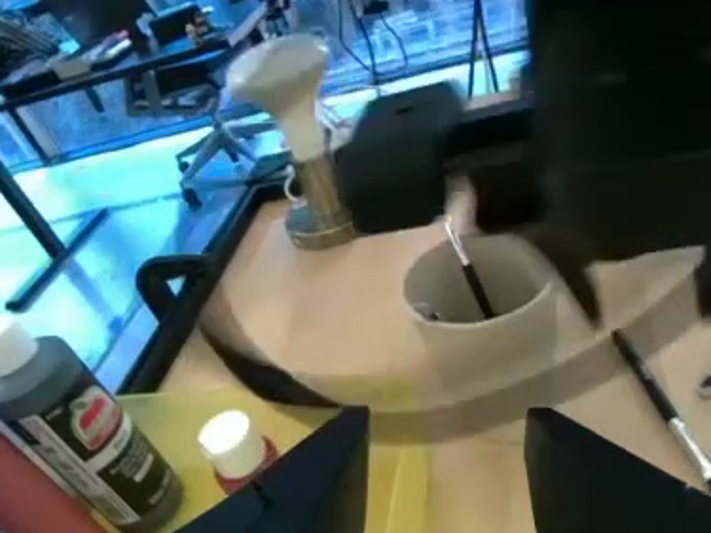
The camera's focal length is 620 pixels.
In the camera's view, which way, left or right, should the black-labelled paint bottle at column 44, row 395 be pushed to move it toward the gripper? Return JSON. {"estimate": "right"}
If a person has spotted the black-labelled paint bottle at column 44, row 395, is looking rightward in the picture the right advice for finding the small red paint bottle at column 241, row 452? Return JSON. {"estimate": "yes"}
